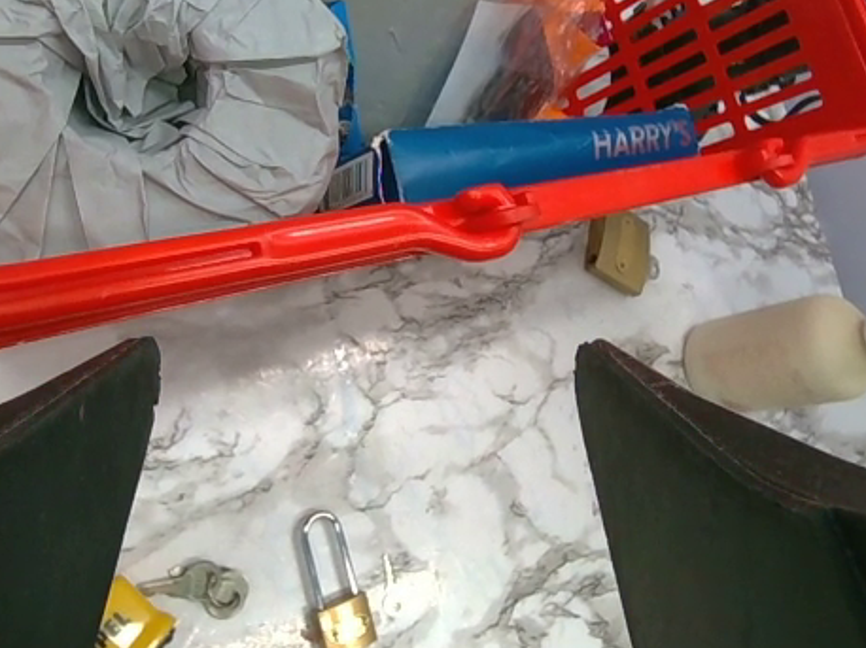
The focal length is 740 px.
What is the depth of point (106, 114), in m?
0.194
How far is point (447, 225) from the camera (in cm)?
19.2
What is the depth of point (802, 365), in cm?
51.2
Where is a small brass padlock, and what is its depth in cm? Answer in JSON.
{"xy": [346, 624], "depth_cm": 38.9}
